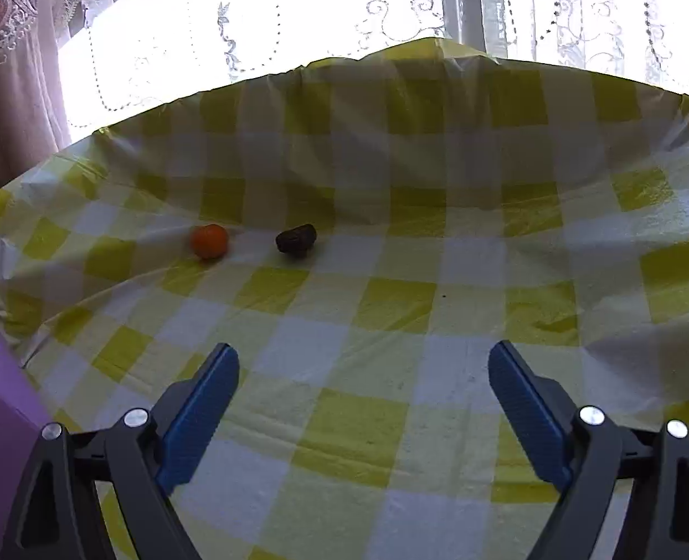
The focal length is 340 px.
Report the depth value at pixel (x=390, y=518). Roughly 14.3 cm.
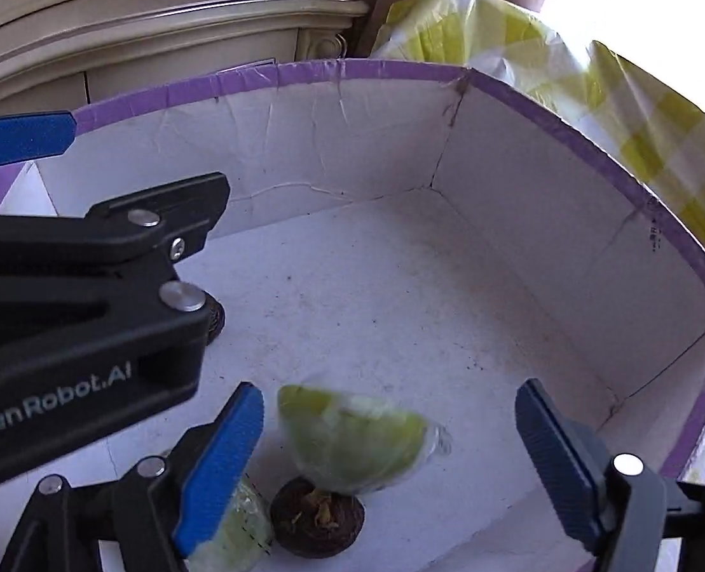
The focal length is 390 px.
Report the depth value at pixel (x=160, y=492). Roughly 6.9 cm.
